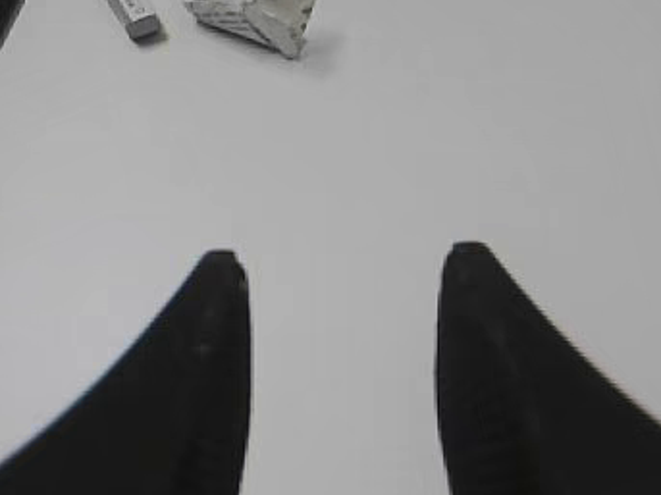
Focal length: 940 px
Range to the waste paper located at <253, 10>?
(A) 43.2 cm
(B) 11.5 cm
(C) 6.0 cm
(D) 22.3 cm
(A) 43.2 cm
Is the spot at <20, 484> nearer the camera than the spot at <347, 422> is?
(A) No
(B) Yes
(B) Yes
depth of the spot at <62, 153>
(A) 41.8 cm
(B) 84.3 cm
(A) 41.8 cm
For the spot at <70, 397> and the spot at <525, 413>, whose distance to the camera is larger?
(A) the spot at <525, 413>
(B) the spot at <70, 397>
(B) the spot at <70, 397>
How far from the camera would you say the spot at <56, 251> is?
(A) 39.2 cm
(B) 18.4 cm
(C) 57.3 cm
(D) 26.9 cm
(A) 39.2 cm
